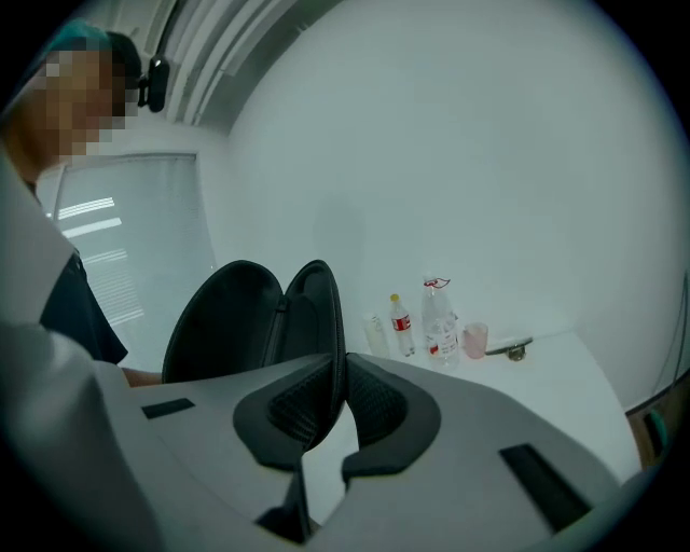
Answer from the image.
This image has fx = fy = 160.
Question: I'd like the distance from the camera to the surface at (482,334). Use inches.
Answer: Around 15.3 in.

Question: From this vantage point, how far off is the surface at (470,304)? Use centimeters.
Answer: The camera is 43.9 cm from the surface at (470,304).

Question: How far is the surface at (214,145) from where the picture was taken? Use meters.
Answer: Depth: 1.015 m.

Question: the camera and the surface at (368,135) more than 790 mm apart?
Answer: No

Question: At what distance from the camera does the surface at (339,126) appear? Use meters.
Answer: About 0.530 m.

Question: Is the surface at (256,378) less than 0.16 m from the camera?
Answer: Yes

